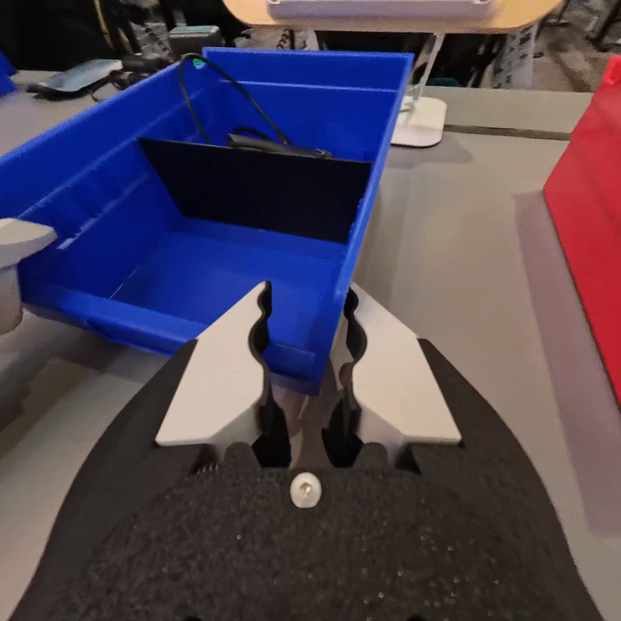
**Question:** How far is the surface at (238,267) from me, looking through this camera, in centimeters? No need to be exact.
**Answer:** I'd say 23cm.

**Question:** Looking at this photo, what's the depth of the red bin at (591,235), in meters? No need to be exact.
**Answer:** The camera is 0.20m from the red bin at (591,235).

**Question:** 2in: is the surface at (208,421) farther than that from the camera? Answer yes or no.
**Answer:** Yes.

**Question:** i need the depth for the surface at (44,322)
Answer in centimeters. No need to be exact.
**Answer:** Roughly 21cm.

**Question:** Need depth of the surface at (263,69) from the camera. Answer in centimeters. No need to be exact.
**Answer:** 27cm, roughly.

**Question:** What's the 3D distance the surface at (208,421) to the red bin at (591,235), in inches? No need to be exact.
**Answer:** It's about 11in.

